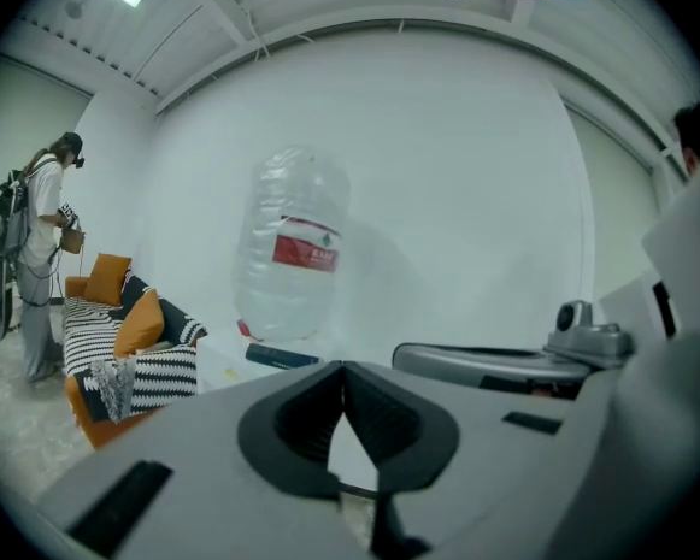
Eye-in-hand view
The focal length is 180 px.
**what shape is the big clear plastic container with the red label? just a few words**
roughly a rounded cylinder

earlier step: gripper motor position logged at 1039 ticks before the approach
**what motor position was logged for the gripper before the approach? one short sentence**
the gripper motor position was logged at 1039 ticks.

**The bottle near (290, 248) — depth (centimeters)?**
35.8 centimeters

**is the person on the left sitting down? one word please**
no

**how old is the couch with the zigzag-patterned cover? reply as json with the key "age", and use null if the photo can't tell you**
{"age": null}

